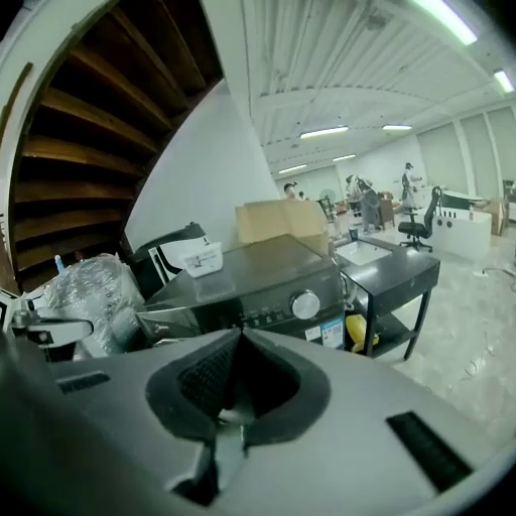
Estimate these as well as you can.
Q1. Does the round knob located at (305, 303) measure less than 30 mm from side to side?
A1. no

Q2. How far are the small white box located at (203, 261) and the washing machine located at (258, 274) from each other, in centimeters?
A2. 23.5 cm

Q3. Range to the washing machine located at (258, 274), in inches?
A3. 15.9 in

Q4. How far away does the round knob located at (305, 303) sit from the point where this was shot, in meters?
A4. 0.307 m

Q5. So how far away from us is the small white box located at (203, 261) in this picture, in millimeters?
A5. 542 mm

